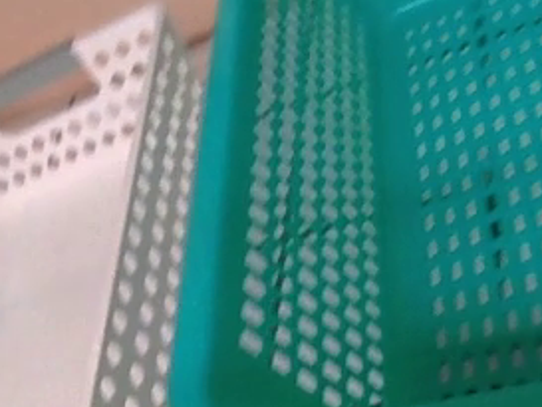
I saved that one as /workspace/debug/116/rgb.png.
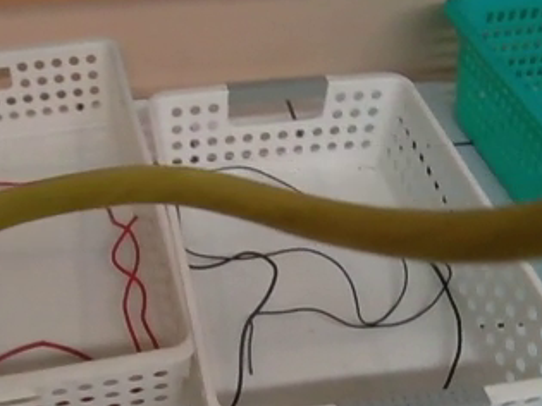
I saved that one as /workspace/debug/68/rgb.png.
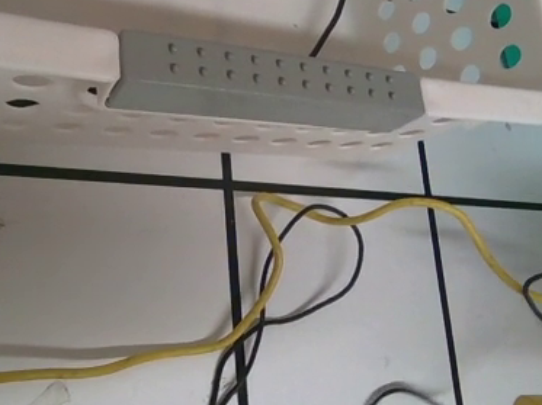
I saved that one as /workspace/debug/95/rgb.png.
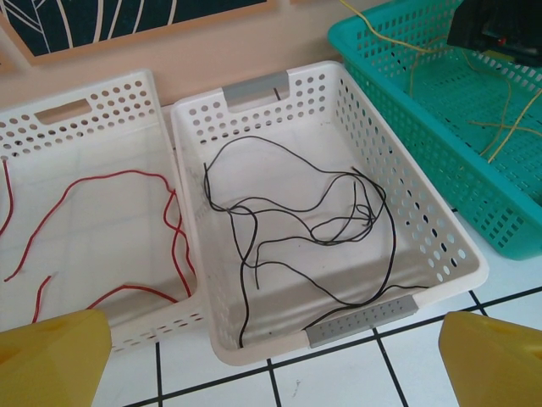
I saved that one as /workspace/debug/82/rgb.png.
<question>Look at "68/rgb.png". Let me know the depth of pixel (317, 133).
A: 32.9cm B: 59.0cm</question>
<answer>B: 59.0cm</answer>
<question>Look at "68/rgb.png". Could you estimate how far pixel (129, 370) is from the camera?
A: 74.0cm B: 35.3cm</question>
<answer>B: 35.3cm</answer>
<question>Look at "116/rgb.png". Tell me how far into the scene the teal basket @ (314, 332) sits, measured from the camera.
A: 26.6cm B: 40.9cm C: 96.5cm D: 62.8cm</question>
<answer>A: 26.6cm</answer>
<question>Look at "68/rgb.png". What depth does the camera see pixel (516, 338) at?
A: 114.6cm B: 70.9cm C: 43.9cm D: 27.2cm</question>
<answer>C: 43.9cm</answer>
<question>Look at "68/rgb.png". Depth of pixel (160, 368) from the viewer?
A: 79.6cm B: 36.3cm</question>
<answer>B: 36.3cm</answer>
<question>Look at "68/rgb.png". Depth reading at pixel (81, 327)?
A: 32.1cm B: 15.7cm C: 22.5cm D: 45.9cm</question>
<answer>D: 45.9cm</answer>
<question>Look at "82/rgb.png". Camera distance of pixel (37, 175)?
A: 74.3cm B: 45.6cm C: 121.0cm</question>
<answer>B: 45.6cm</answer>
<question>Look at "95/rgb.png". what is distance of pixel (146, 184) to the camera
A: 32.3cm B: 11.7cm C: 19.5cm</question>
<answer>C: 19.5cm</answer>
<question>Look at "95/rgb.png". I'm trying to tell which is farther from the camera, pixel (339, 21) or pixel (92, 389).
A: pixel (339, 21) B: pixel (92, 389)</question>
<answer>A: pixel (339, 21)</answer>
